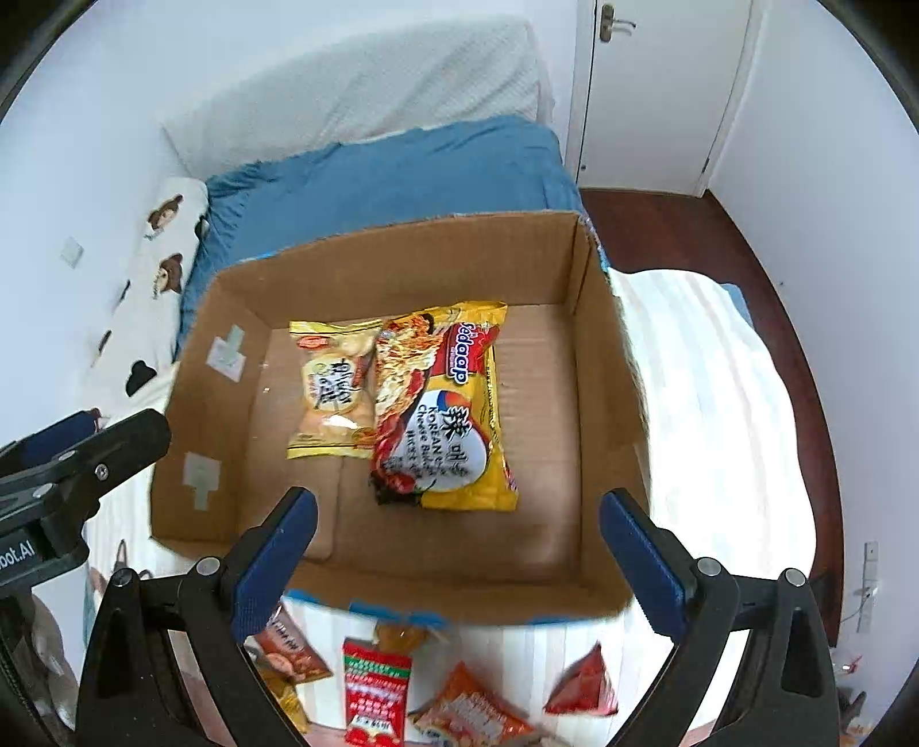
Prompt: To separate the red sachet located at [582, 680] from the noodle packet located at [336, 424] by inserting the gripper between them, on which side of the red sachet located at [582, 680] does it enter in the image, left or right?
Response: Left.

Prompt: Shifting my gaze from the red sachet located at [582, 680] to the noodle packet located at [336, 424] in this shot, do my eyes move right or left?
Response: Left.

Prompt: With two side-by-side cameras at this spot, which would have the bigger pixel offset between views: the red sachet located at [582, 680] or the noodle packet located at [336, 424]?
Response: The red sachet.

Prompt: Rebuilding this photo as paper cutout layers, should the red sachet located at [582, 680] be placed in front of the noodle packet located at [336, 424]?
Response: Yes.

